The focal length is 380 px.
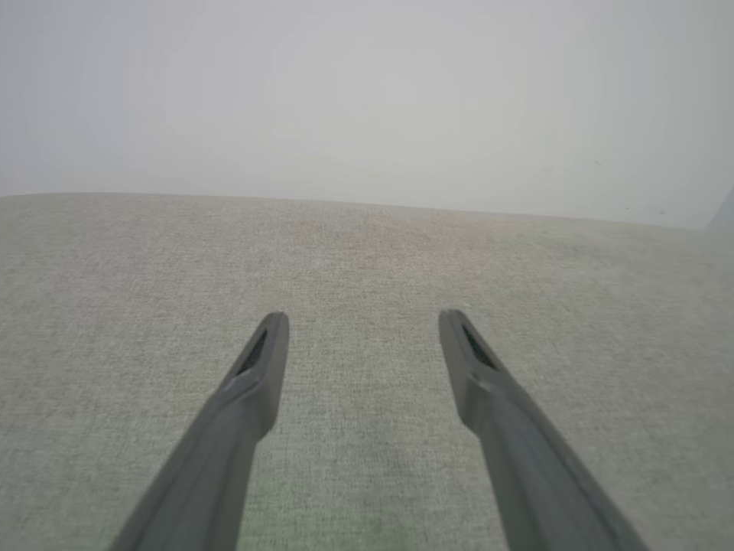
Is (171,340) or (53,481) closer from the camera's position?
(53,481)

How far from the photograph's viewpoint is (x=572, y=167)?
1.786 ft

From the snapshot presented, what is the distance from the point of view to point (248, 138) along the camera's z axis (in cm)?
46.5

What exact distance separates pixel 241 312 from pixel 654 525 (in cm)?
20.7

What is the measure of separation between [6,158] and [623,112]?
2.608 feet

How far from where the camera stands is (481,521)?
13.9 centimetres

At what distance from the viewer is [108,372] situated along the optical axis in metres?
0.18

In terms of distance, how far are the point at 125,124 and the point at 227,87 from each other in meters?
0.13

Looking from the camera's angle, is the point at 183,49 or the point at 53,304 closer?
the point at 53,304

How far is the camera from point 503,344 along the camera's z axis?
0.21m

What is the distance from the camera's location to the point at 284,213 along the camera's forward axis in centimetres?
33.1

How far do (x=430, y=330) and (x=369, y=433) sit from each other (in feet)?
0.23

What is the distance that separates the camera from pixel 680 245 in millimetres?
348

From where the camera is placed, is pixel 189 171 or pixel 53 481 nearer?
pixel 53 481

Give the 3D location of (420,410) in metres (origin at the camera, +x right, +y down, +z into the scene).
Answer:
(0.024, 0.060, 0.172)

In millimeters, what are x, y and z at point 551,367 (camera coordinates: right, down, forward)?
(95, 47, 198)

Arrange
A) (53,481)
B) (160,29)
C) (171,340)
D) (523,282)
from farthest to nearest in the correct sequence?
(160,29)
(523,282)
(171,340)
(53,481)

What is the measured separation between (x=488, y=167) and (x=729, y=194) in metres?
0.43

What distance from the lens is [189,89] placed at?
425 millimetres

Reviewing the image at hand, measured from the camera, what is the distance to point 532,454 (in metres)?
0.07

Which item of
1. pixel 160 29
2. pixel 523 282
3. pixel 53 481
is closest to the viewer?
pixel 53 481

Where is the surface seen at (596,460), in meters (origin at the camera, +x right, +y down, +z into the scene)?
(0.096, 0.078, 0.160)

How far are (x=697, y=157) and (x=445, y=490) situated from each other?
678 millimetres
